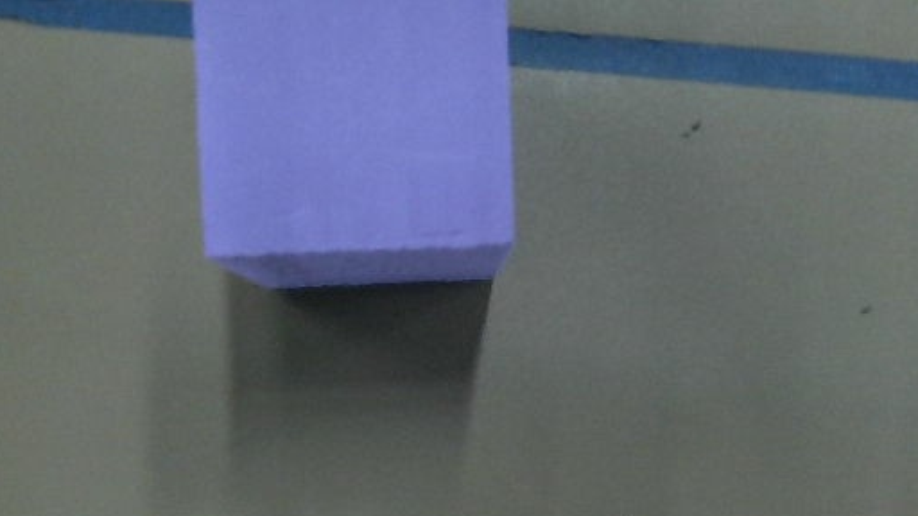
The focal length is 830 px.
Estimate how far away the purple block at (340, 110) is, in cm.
15.8
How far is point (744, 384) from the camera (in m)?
0.217
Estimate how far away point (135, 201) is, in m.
0.219
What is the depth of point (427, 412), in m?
0.218
